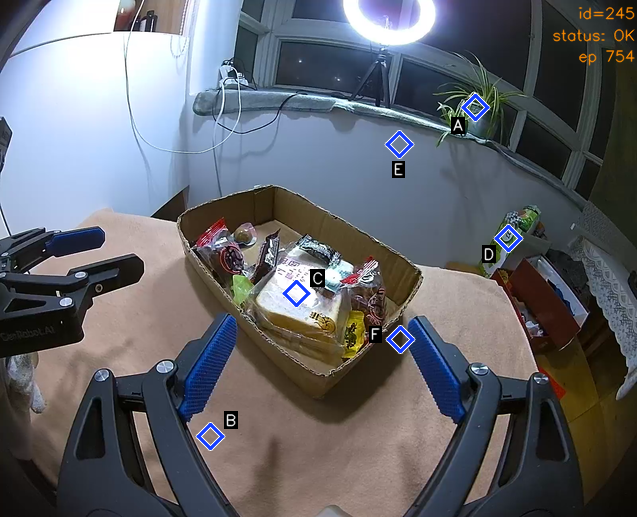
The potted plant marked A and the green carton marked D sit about 444 millimeters from each other.
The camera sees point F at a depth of 253 millimeters.
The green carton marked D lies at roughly 654 millimeters from the camera.
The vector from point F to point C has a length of 128 millimeters.
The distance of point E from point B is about 717 millimeters.
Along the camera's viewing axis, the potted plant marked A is 480 millimeters out.
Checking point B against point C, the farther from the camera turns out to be point C.
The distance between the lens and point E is 610 millimeters.
